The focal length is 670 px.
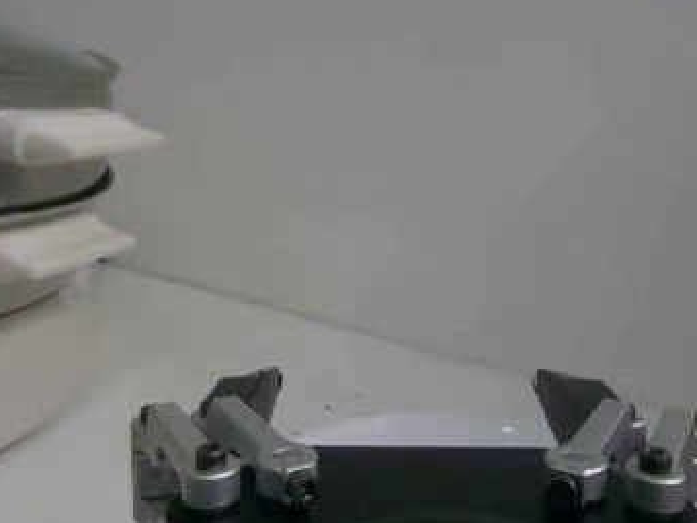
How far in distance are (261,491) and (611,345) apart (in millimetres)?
499

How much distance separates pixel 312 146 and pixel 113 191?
0.725 ft

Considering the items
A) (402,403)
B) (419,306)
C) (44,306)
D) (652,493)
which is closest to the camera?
(652,493)

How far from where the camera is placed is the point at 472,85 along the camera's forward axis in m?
0.560

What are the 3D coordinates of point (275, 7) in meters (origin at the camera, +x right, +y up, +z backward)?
(-0.066, 0.233, -0.607)

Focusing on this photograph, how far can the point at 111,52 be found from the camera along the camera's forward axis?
0.663m

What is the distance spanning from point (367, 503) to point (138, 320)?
48.7cm

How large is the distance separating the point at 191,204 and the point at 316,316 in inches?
6.54

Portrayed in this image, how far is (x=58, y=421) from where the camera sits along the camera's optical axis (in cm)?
44.0

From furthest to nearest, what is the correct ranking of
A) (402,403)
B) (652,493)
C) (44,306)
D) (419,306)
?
1. (419,306)
2. (402,403)
3. (44,306)
4. (652,493)

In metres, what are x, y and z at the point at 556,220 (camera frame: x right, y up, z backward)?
(0.179, 0.036, -0.570)

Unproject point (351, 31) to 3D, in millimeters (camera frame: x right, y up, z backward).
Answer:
(3, 206, -591)

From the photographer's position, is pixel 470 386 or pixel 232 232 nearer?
pixel 470 386

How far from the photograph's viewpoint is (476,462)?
0.168m

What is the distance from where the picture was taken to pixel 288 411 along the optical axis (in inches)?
19.52

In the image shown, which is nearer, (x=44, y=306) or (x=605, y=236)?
(x=44, y=306)

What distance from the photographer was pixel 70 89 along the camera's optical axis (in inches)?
14.00

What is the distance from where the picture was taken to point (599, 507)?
150 mm

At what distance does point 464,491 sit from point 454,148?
455 mm

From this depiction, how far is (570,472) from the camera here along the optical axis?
0.152 metres

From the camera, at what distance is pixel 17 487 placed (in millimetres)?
379

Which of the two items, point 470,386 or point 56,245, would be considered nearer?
point 56,245

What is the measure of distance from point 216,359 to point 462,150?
272 mm
